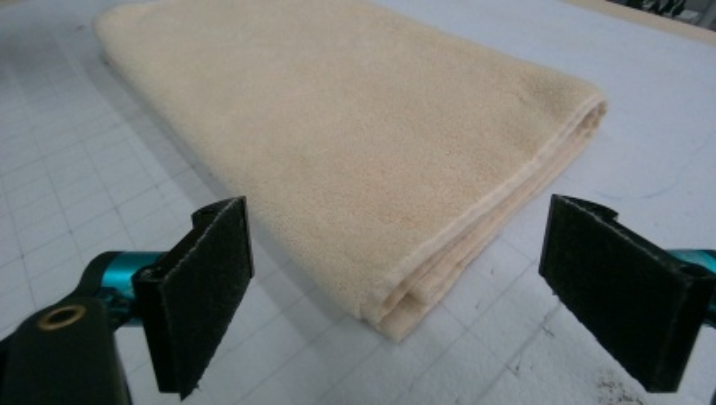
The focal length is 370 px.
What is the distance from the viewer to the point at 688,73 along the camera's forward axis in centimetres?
25.9

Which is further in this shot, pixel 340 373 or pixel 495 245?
pixel 495 245

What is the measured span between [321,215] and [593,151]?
0.167m

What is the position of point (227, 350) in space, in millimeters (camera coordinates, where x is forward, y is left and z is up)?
(152, 54, -62)

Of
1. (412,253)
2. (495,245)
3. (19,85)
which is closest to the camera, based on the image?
(412,253)

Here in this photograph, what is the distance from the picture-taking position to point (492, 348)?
0.482 ft

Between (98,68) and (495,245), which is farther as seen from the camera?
(98,68)

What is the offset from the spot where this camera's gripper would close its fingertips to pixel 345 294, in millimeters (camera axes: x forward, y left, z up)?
(28, 13, -29)

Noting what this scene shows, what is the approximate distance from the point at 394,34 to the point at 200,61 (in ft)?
0.450

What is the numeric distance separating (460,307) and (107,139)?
24.6 centimetres

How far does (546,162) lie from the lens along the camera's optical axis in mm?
199

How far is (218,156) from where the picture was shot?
0.192m

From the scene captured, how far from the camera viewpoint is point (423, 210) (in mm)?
158

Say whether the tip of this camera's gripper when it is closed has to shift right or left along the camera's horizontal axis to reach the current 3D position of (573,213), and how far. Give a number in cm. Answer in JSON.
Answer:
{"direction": "right", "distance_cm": 4.2}

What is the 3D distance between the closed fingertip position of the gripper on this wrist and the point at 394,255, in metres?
0.034

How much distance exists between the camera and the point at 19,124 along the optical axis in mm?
263

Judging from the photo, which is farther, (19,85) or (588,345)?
(19,85)

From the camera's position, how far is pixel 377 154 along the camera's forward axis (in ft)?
0.603

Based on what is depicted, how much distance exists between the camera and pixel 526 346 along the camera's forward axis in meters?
0.146

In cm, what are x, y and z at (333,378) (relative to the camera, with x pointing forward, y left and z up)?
(14.2, 0.9, -6.9)

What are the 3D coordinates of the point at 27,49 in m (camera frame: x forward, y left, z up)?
(0.339, 0.305, 0.141)

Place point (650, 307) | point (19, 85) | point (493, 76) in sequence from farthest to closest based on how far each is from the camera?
point (19, 85)
point (493, 76)
point (650, 307)

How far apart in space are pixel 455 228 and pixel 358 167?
54 millimetres

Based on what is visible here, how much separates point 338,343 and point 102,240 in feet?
0.451

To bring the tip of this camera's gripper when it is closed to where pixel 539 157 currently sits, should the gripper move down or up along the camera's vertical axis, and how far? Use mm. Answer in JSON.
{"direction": "up", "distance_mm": 28}

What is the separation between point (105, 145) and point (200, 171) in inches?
3.05

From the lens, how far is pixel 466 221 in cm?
15.5
